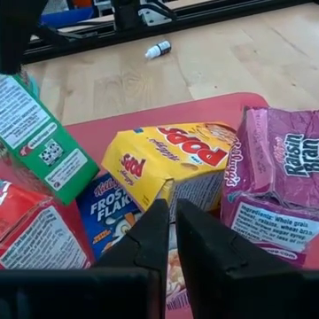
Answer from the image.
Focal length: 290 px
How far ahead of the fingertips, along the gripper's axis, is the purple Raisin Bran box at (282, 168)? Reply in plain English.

Roughly 27 mm ahead of the tips.

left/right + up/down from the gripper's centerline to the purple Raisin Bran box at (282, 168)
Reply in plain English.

Translate 54 mm right and 6 mm up.

